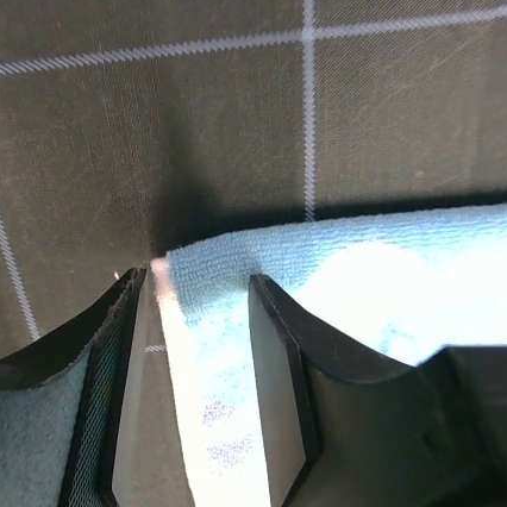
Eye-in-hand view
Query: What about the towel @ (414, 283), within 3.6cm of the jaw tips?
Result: No
